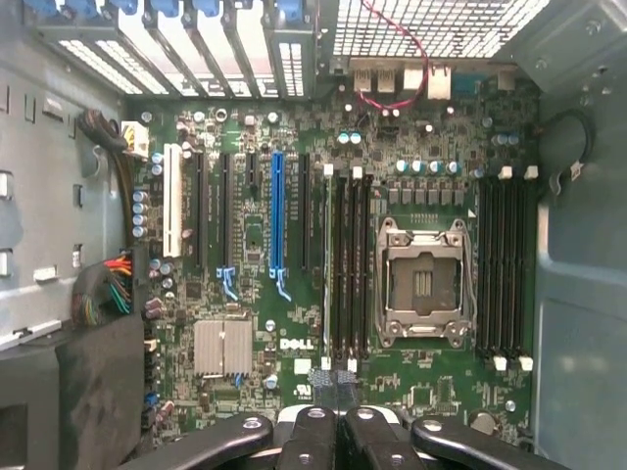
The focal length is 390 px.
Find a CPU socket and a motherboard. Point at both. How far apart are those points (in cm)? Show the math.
CPU socket: pixel (421, 271), depth ≈ 30.8 cm
Motherboard: pixel (323, 235), depth ≈ 30.9 cm
Offset in the image plane ≈ 8.3 cm
Depth offset = 30.9 − 30.8 = 0.1 cm
Distance = √(offset in the image plane² + depth offset²) = √(8.3² + 0.1²) = 8.3 cm
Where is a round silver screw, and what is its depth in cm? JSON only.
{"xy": [364, 413], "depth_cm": 9.9}
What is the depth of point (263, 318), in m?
0.311
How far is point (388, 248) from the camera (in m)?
0.303
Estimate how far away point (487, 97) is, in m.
0.307
